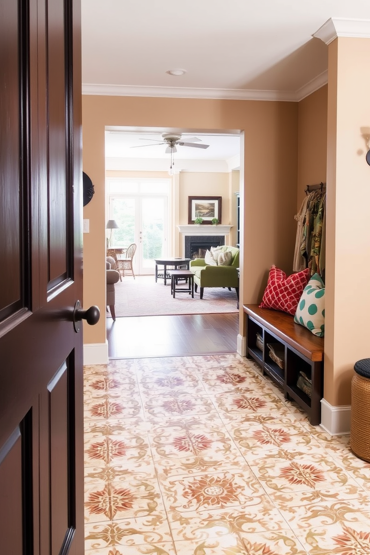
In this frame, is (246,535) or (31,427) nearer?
(31,427)

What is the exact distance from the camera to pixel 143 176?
11255 millimetres

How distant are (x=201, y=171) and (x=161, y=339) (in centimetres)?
650

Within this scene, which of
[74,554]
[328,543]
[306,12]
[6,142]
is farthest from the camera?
[306,12]

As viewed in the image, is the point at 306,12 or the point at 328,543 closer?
the point at 328,543

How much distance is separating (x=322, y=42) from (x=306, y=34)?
0.20 m

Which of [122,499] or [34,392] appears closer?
[34,392]

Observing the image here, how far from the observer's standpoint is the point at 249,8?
265 centimetres

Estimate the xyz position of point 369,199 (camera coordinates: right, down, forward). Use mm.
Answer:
(1122, -474, 2917)

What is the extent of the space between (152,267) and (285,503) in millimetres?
9582

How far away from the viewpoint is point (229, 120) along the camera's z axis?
14.6 feet

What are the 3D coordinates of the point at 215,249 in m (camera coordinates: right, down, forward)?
(0.58, -0.54, 9.21)

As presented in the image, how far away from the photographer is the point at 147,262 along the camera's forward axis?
11.7 meters

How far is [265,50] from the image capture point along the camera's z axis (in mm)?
3311

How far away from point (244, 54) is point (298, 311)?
1.92 m

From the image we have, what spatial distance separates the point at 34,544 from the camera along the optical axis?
0.84m

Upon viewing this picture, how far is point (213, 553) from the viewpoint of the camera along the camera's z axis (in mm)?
1941

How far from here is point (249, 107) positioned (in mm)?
4488

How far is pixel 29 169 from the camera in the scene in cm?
78

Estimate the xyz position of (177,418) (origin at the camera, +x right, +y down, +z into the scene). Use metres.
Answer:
(-0.05, 0.95, 3.29)

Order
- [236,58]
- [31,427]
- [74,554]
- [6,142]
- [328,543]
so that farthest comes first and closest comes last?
[236,58] > [328,543] > [74,554] > [31,427] > [6,142]

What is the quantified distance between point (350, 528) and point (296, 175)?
3.28 metres

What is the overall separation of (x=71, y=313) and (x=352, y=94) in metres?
2.42
